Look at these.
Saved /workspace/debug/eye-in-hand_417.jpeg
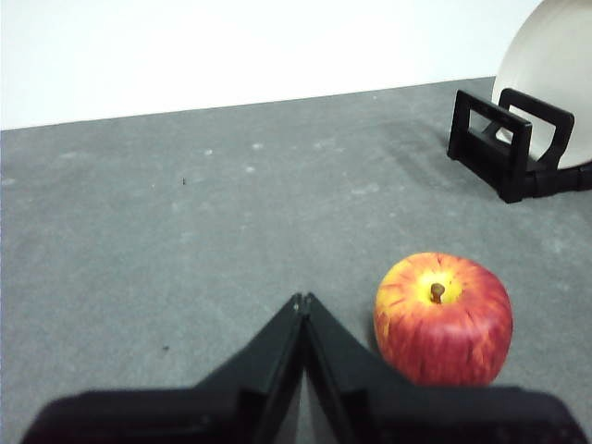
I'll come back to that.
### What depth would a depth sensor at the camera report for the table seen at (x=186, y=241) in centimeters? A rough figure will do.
~37 centimetres

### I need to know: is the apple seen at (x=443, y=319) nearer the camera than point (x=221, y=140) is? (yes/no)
yes

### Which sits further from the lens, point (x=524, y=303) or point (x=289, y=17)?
point (x=289, y=17)

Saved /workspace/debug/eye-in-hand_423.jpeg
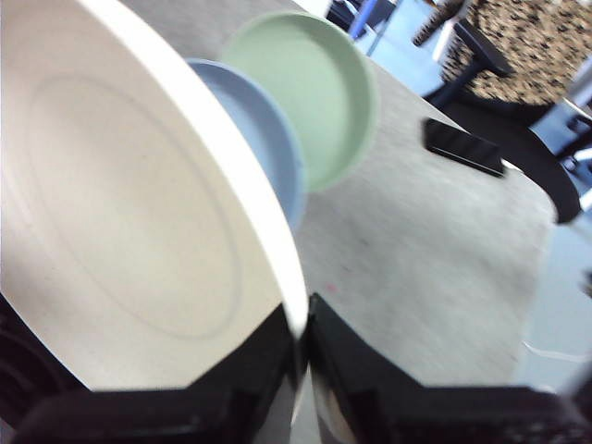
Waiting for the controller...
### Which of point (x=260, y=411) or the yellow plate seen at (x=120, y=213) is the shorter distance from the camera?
point (x=260, y=411)

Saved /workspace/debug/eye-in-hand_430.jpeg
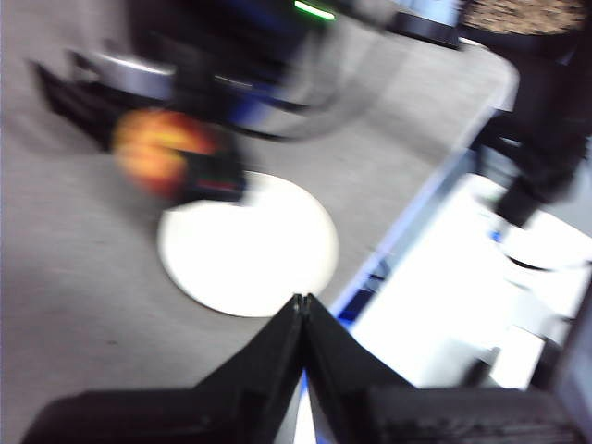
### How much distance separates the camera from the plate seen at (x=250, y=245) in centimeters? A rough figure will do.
~50 centimetres

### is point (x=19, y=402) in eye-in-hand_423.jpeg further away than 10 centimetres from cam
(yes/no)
yes

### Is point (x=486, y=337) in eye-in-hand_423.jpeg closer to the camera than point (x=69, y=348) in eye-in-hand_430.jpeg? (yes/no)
no

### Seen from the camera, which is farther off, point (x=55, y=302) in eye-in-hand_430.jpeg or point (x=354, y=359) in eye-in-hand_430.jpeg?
point (x=55, y=302) in eye-in-hand_430.jpeg

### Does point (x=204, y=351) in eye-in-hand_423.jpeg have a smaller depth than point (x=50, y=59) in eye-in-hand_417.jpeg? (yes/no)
yes

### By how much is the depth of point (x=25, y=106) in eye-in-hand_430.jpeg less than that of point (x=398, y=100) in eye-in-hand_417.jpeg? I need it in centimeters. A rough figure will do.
10 centimetres

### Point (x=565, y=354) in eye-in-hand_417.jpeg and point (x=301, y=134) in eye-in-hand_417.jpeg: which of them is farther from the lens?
point (x=301, y=134) in eye-in-hand_417.jpeg

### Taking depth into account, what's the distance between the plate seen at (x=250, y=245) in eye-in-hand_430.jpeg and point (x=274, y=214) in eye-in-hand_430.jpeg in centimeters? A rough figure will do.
~6 centimetres

